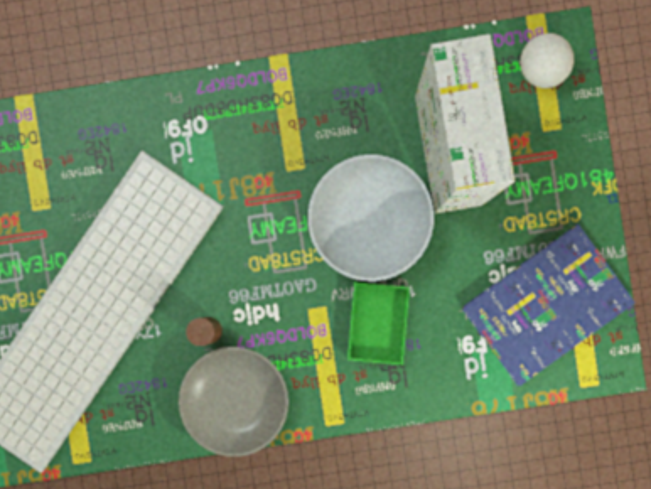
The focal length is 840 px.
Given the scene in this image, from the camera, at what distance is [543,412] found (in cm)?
186.9

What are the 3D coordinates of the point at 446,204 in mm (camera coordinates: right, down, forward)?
(149, -48, 1035)

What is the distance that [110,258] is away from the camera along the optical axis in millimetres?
1126

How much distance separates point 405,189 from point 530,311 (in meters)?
0.231

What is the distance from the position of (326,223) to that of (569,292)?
335mm

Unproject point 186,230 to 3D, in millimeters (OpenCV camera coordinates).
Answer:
(-184, -18, 1122)

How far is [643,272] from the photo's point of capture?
74.09 inches

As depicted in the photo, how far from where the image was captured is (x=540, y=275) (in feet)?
3.620

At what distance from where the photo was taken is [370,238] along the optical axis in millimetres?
1126

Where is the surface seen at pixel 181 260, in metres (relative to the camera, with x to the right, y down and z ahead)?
(-0.192, 0.022, 1.122)

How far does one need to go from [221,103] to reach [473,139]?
1.290 ft

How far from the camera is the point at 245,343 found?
3.695 ft

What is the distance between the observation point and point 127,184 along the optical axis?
1.128 m

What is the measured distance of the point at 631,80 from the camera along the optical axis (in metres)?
1.911

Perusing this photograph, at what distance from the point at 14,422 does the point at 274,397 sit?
350mm

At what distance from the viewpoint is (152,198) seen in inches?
44.33
